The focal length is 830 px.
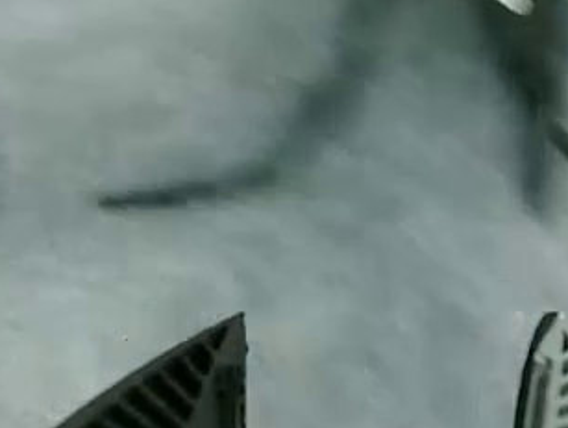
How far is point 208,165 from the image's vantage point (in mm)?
229

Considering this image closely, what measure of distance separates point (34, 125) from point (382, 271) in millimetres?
104

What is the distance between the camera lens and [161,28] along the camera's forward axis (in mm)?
226

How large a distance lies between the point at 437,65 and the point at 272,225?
6.1 cm

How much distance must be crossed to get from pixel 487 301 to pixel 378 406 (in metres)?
0.042

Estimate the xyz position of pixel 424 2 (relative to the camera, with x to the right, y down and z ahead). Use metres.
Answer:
(0.037, -0.056, 0.222)

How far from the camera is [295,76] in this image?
0.739 feet

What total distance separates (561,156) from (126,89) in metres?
0.118

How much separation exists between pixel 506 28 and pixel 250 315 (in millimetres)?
103

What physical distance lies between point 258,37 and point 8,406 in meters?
0.126

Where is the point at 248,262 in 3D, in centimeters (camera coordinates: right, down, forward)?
(-1.0, 1.3, 23.1)

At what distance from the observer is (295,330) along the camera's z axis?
23.2 cm

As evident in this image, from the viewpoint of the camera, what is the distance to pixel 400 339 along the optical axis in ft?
0.757

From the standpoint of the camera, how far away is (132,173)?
9.06 inches

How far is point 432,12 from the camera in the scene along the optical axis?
0.727ft

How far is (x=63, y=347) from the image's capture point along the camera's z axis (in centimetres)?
23.6

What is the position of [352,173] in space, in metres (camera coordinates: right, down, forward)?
(0.019, -0.011, 0.227)

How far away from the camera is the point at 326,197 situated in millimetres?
228
